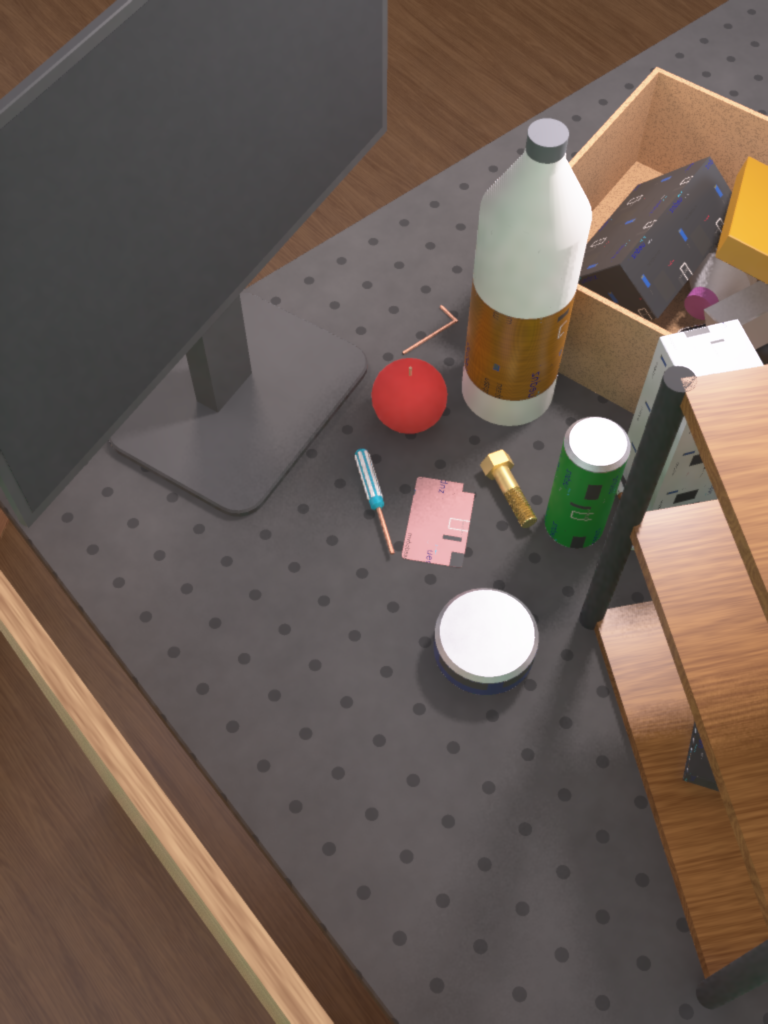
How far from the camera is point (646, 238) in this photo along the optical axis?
1.048 m

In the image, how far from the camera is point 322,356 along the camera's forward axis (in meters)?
1.110

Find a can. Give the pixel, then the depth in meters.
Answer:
[485,641], 0.932 meters

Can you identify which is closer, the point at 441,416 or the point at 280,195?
the point at 280,195

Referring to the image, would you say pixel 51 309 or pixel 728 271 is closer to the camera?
pixel 51 309

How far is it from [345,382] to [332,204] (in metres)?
1.535

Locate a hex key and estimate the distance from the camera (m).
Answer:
(435, 333), 1.134 m

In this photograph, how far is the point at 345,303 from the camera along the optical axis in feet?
3.796

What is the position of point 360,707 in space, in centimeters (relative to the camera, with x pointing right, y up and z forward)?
(-1.9, -16.0, 94.0)

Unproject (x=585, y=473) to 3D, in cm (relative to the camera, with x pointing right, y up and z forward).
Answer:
(16.0, 3.0, 90.8)

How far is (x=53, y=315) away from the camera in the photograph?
76.6cm

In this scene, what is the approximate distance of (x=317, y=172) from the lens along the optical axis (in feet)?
3.281

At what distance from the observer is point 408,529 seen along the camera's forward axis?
3.358 feet

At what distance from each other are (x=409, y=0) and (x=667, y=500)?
89.87 inches

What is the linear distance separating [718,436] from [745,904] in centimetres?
38.7

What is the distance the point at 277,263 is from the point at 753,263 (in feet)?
5.306

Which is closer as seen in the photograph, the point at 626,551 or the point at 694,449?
the point at 626,551

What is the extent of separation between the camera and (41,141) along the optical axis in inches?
26.61

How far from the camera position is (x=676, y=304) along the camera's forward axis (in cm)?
115.4
